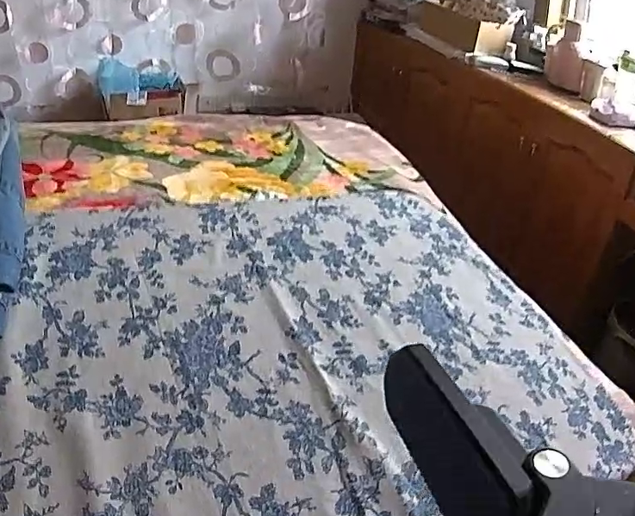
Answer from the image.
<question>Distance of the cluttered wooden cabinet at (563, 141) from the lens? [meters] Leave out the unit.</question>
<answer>1.462</answer>
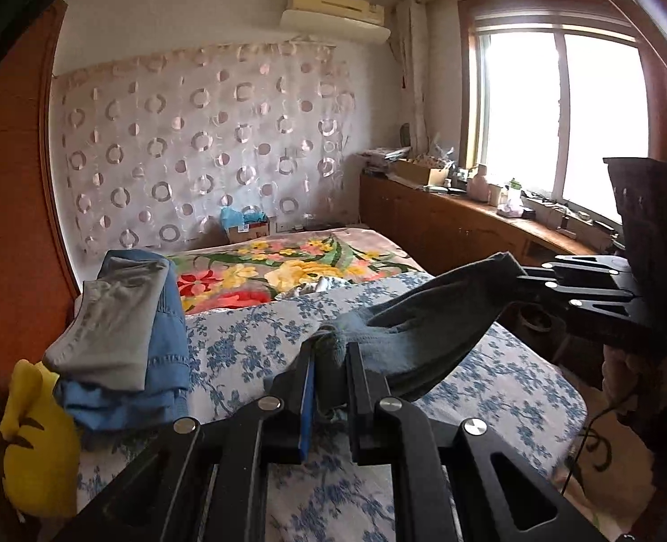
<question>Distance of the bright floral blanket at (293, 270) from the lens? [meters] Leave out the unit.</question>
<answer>1.129</answer>
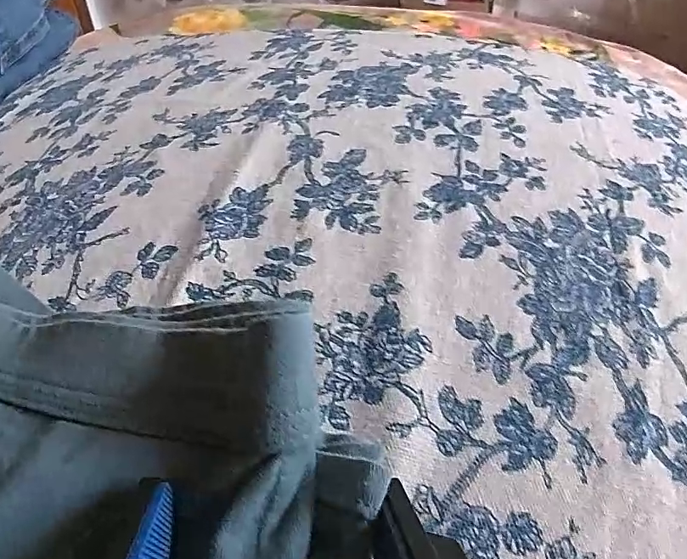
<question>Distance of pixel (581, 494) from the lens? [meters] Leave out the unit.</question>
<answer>0.133</answer>
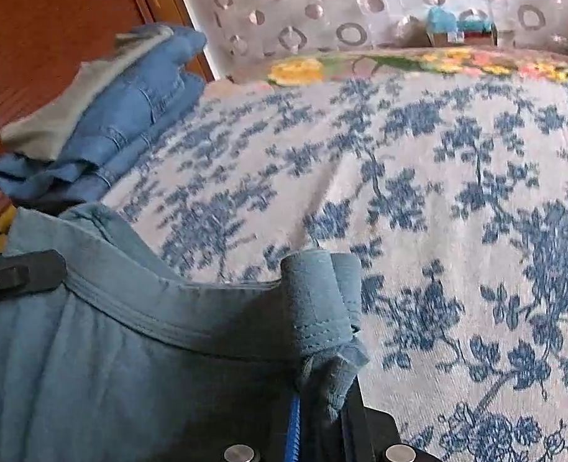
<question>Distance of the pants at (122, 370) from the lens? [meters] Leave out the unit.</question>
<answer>0.155</answer>
